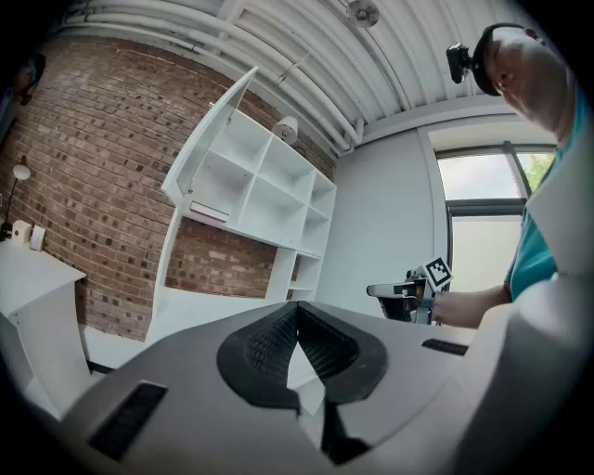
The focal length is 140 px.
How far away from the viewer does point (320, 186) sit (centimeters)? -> 122.0 cm
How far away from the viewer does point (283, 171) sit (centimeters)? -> 112.1 cm
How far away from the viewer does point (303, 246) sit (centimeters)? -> 123.6 cm
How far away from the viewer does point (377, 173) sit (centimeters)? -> 127.8 cm
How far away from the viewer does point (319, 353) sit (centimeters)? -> 7.9 cm
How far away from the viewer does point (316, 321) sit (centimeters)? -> 8.4 cm
